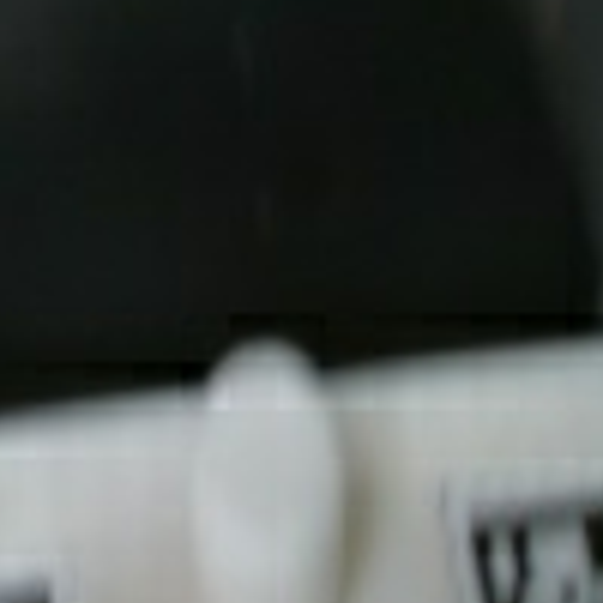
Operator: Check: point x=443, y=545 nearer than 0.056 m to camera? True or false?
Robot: false
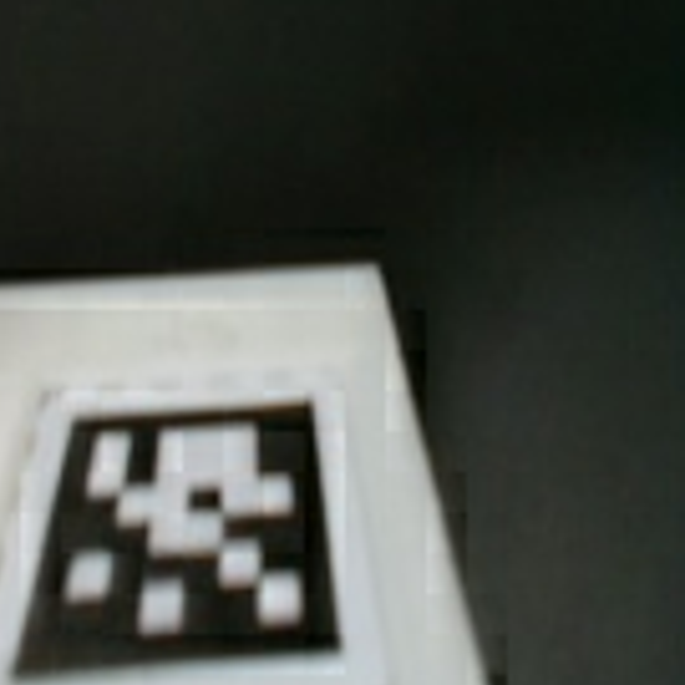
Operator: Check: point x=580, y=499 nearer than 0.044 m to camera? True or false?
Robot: false
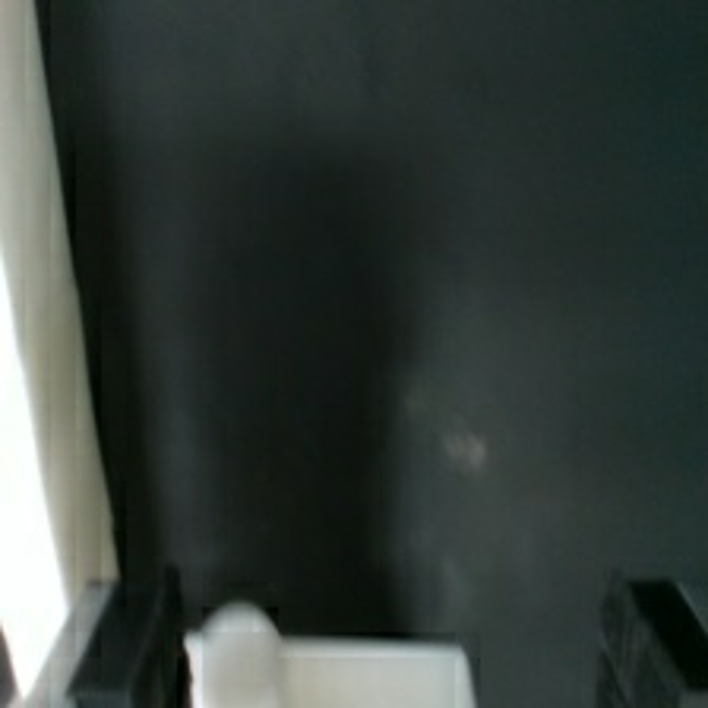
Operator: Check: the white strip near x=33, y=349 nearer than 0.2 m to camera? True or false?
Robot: true
